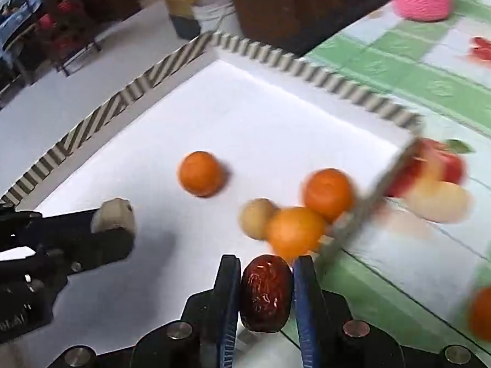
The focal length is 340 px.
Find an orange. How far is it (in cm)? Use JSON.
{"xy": [201, 173], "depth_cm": 21.9}
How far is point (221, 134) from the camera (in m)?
0.266
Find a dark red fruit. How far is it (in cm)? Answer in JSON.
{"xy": [265, 289], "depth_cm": 11.1}
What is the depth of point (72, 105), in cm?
209.6
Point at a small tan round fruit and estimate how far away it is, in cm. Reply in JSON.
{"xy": [256, 213], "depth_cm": 19.3}
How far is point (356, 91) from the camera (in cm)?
22.4
